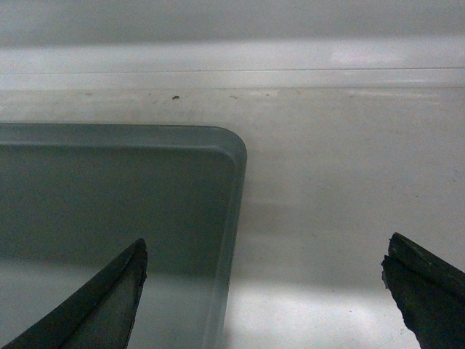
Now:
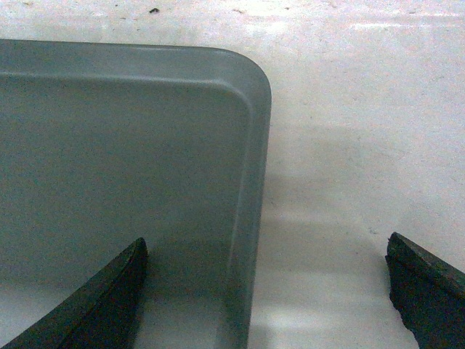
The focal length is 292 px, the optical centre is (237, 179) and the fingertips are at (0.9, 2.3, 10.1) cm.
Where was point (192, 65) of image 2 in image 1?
[195, 137]
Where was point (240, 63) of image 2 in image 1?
[228, 135]
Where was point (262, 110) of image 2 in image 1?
[242, 163]
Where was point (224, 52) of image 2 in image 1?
[217, 129]
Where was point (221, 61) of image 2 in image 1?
[215, 134]
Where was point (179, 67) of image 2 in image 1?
[186, 138]
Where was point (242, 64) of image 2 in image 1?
[229, 136]
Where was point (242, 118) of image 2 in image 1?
[229, 169]
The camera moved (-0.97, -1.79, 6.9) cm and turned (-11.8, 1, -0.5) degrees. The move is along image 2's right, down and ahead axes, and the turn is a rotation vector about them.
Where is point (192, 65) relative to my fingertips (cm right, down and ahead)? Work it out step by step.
Same point in image 1: (195, 137)
Lens distortion: small
Without the rotation = (195, 137) rotated by (11.8, -1, 0.5) degrees = (188, 72)
Disparity in y = 72 - 65 = 7 px, too small to triangulate
Depth by eye ≈ 14.9 cm
Right of the camera = (x - centre x) * depth / focal length = (192 - 237) * 14.9 / 292 = -2.3 cm
Down from the camera = (y - centre y) * depth / focal length = (65 - 179) * 14.9 / 292 = -5.8 cm
Offset = (right, down, depth) - fingertips = (-2.3, -5.8, 14.9) - (0.9, 2.3, 10.1) = (-3.2, -8.1, 4.8) cm
Between the fingers? no
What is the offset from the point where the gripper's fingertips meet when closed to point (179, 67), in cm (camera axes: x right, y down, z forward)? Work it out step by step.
Same point in image 1: (186, 138)
Lens distortion: small
Without the rotation = (186, 138) rotated by (11.8, -1, 0.5) degrees = (179, 73)
Disparity in y = 73 - 67 = 6 px, too small to triangulate
Depth by eye ≈ 15.1 cm
Right of the camera = (x - centre x) * depth / focal length = (179 - 237) * 15.1 / 292 = -3.0 cm
Down from the camera = (y - centre y) * depth / focal length = (67 - 179) * 15.1 / 292 = -5.8 cm
Offset = (right, down, depth) - fingertips = (-3.0, -5.8, 15.1) - (0.9, 2.3, 10.1) = (-3.9, -8.1, 5.0) cm
Between the fingers? no
